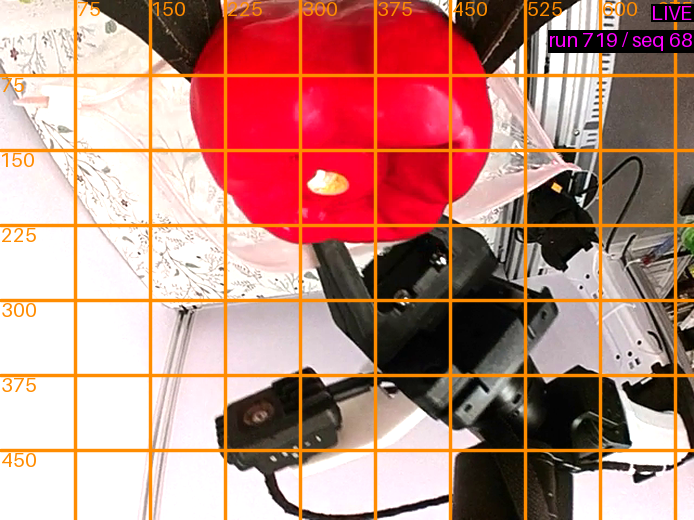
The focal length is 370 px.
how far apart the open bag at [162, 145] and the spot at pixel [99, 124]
~107 millimetres

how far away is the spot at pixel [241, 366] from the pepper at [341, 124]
~727 millimetres

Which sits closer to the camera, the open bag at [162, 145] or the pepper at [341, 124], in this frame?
The pepper

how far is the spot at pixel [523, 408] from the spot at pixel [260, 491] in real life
~546 millimetres

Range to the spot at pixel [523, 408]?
~172 millimetres

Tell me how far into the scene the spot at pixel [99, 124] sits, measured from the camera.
~428 millimetres

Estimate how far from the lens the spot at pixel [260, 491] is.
~544 millimetres

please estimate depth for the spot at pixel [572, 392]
~187 millimetres

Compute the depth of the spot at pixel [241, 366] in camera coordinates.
~720 millimetres

